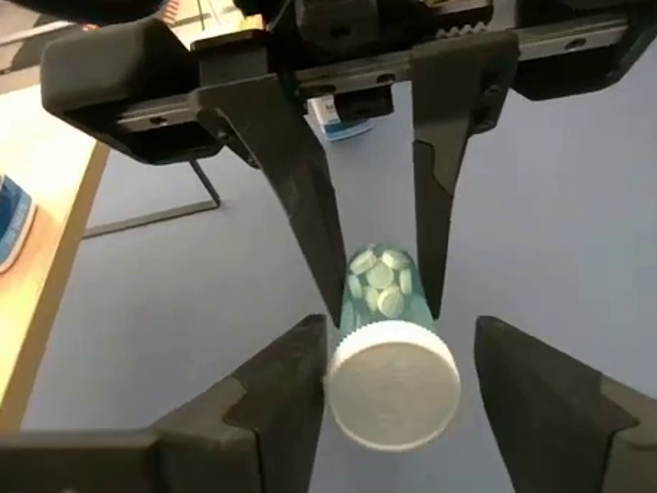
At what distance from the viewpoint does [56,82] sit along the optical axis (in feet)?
0.464

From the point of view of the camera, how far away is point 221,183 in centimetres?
45.6

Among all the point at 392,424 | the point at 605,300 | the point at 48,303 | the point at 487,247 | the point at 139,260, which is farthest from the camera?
the point at 139,260

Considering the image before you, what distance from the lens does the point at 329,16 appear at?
132 mm

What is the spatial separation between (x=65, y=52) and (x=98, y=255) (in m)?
0.335

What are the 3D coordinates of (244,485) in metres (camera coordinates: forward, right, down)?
(0.054, -0.010, 0.027)

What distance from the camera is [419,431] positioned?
0.293 feet

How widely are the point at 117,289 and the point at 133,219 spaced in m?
0.077

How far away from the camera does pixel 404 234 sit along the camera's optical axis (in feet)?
1.194

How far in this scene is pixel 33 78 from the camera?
2605mm

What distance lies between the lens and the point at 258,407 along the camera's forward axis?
65mm

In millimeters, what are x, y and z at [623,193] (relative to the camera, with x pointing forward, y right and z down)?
(333, 220, -39)

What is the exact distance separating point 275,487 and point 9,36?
376.7 cm

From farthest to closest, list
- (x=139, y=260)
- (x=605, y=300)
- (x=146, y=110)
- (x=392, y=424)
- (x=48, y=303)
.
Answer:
(x=139, y=260)
(x=605, y=300)
(x=48, y=303)
(x=146, y=110)
(x=392, y=424)

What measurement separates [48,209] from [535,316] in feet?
0.959

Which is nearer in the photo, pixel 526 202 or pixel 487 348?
pixel 487 348

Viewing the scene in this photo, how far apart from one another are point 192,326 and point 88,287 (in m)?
0.121

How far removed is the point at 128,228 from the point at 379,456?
1.039 feet

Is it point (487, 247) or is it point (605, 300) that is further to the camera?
point (487, 247)

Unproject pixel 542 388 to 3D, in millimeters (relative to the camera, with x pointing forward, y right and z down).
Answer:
(72, 34, 23)

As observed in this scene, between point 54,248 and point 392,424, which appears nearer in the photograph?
point 392,424

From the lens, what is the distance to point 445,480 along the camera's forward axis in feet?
0.843

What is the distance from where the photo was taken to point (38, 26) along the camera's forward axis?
2.998m
